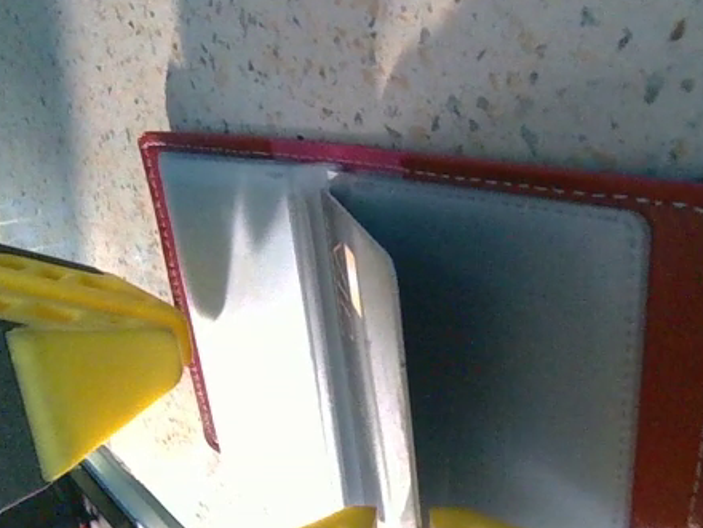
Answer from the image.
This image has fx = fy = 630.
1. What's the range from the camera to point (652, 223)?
approx. 7.8 cm
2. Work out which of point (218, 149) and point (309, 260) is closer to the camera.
point (309, 260)
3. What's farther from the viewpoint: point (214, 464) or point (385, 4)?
point (214, 464)
